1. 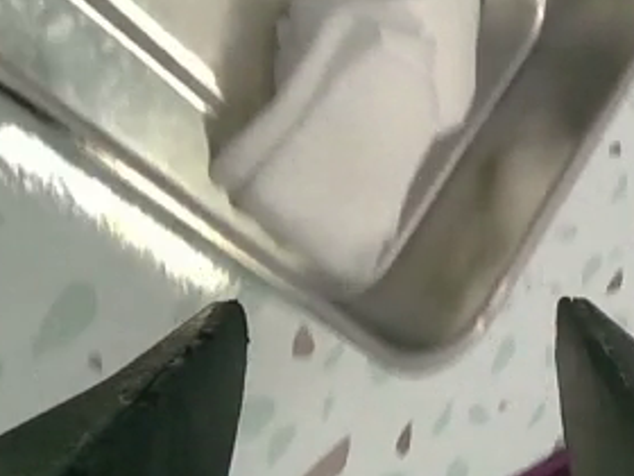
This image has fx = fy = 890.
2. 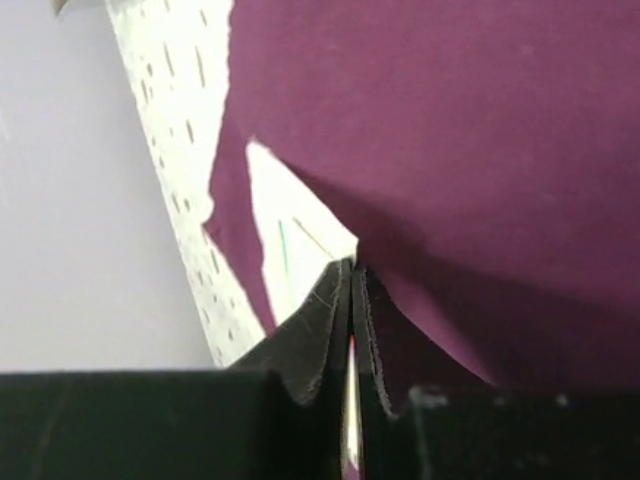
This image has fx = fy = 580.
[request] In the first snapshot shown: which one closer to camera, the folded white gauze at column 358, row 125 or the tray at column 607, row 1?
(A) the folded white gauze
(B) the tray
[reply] A
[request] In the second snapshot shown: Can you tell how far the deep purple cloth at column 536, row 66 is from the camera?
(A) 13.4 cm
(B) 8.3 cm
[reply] B
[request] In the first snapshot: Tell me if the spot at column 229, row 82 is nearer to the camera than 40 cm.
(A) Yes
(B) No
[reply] A
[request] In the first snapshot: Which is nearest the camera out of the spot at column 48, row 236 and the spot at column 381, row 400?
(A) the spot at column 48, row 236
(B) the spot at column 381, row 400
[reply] A
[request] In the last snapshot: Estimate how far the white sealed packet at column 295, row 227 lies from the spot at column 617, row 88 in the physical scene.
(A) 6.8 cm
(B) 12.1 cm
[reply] B
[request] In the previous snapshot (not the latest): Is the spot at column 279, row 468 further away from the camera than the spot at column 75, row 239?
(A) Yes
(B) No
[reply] A
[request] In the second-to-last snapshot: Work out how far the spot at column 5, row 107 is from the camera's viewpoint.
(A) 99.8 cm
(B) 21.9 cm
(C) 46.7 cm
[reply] B
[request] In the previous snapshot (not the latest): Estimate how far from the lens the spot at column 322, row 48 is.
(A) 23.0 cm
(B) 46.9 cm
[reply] A
